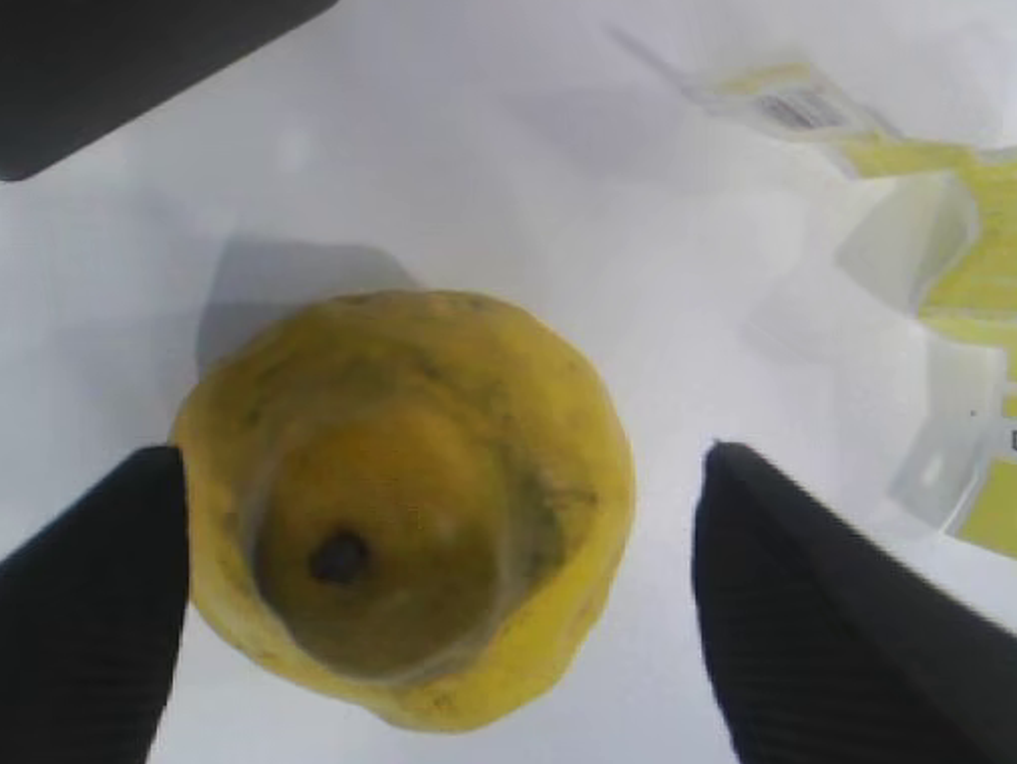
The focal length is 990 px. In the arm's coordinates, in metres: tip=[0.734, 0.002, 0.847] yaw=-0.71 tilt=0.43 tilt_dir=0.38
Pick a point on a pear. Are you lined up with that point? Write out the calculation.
Pear: at (415, 509)
Spot straight below the gripper: (443, 514)
Gap right in the picture ≈ -0.006 m
Gap up in the picture ≈ 0.003 m
Picture right, in the arm's axes = (cos(yaw), sin(yaw)) = (cos(-0.71), sin(-0.71)) = (0.758, -0.652)
Picture up, in the arm's axes = (-sin(yaw), cos(yaw)) = (0.652, 0.758)
Move = gap right × picture right + gap up × picture up = -0.006 × (0.758, -0.652) + 0.003 × (0.652, 0.758) = (-0.003, 0.006) m
Goal = tip + move = (0.734, 0.002) + (-0.003, 0.006) = (0.731, 0.008) m
Distance to move = √((-0.003)² + 0.006²) = 0.007 m
Lined up (within 0.02 m)? 0.007 < 0.02, so yes
